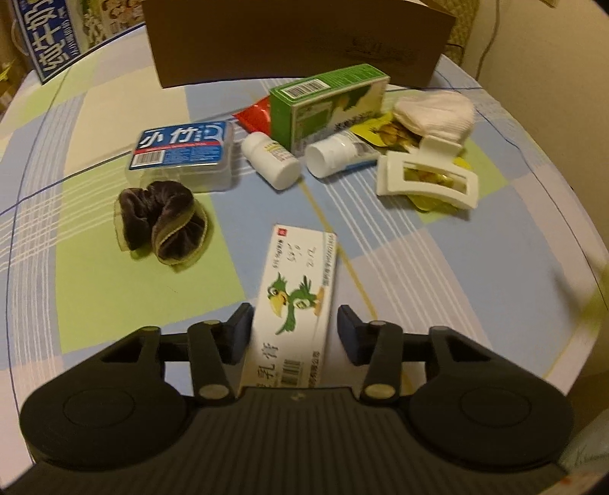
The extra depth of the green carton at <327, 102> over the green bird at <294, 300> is 6.0 centimeters.
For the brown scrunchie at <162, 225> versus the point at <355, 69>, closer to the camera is the brown scrunchie at <162, 225>.
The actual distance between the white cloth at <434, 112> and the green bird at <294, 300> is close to 19.1 centimeters.
